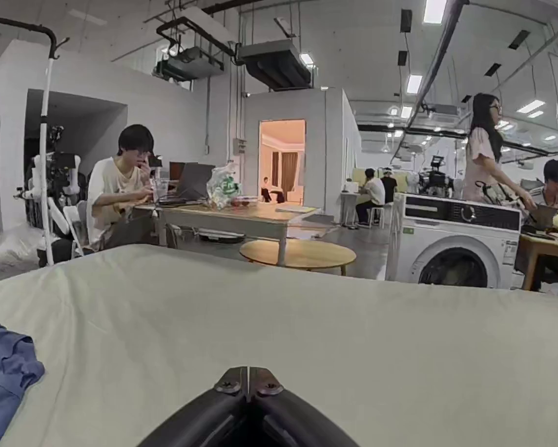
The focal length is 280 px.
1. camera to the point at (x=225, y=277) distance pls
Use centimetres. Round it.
81 cm
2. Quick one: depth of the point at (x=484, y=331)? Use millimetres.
494 mm
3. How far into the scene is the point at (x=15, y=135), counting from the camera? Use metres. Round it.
2.34 m
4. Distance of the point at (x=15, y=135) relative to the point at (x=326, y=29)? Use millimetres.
6469 mm
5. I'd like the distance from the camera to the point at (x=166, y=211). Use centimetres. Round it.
122 cm
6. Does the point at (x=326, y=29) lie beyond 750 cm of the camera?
no
